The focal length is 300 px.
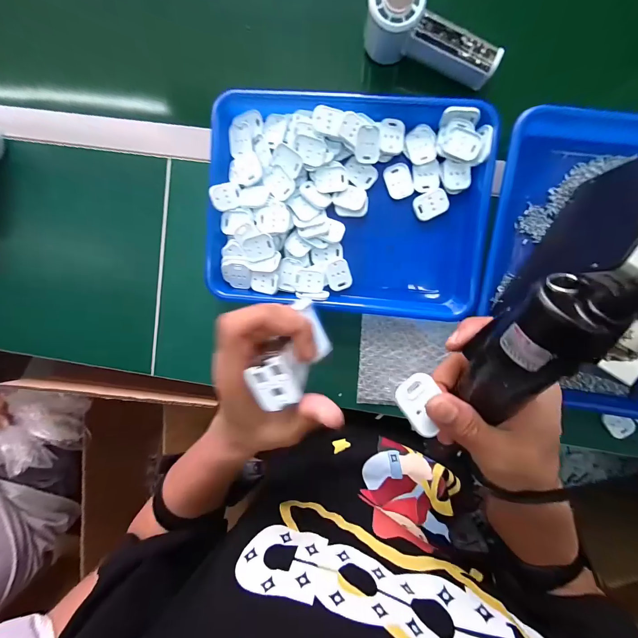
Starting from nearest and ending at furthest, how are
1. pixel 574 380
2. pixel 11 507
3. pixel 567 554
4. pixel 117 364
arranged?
1. pixel 567 554
2. pixel 574 380
3. pixel 11 507
4. pixel 117 364

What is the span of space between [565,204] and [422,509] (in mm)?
401

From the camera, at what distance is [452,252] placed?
36.7cm

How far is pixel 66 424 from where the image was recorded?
57.7cm

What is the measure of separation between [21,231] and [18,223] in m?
0.020

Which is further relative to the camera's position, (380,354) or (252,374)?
(380,354)

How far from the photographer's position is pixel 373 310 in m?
0.397

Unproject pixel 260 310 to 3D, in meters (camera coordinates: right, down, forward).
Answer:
(-0.038, -0.006, 0.197)

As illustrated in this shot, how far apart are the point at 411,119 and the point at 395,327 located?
0.829 ft

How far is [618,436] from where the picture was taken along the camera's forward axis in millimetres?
385

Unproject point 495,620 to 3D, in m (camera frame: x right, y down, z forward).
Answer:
(0.127, 0.217, 0.218)

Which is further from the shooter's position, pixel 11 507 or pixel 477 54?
pixel 11 507

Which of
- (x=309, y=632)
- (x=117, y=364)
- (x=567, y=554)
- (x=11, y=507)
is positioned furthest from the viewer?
(x=117, y=364)

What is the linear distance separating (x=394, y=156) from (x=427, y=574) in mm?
424

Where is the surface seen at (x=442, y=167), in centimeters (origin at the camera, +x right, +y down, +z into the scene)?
(14.7, -18.2, 36.4)

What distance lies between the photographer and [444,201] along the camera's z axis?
1.205 feet

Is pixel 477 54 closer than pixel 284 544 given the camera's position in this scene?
No

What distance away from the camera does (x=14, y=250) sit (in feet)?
1.767

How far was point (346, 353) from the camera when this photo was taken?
15.88 inches

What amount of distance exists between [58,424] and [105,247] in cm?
37.6

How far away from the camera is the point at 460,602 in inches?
9.00

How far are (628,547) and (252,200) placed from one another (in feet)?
4.771

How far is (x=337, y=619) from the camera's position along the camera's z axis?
19.9 centimetres
